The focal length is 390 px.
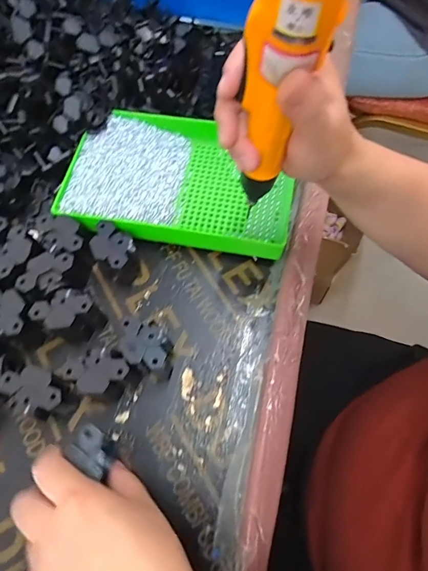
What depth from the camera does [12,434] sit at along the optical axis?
355 millimetres

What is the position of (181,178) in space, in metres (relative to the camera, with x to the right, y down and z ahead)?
(-0.037, -0.121, 0.438)

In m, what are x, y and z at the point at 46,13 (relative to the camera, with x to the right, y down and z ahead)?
(-0.186, -0.301, 0.429)

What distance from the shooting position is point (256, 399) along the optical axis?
352 mm

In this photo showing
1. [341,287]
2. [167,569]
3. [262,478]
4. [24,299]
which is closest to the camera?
[167,569]

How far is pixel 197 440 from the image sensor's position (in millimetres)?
344

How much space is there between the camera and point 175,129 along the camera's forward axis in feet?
1.482

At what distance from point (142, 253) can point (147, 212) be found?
0.044 m

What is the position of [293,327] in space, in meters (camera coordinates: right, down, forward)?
(0.077, 0.041, 0.376)

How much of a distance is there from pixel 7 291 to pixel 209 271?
19.5 cm

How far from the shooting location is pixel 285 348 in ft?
1.193

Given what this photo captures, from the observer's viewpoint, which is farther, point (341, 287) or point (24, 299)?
point (341, 287)

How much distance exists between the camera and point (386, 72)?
848 mm

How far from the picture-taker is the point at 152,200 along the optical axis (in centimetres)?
41.8

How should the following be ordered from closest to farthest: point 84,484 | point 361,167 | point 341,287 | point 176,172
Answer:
point 84,484 → point 361,167 → point 176,172 → point 341,287

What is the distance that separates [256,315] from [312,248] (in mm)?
96

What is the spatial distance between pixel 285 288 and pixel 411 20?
0.742 meters

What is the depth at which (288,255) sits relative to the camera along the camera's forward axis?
39.9 centimetres

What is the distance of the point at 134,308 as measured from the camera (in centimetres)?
39.6

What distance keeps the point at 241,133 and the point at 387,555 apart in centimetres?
34.2

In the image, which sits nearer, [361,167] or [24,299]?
[361,167]

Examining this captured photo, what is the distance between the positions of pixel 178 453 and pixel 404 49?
0.878 m

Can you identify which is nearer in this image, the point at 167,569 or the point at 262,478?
the point at 167,569
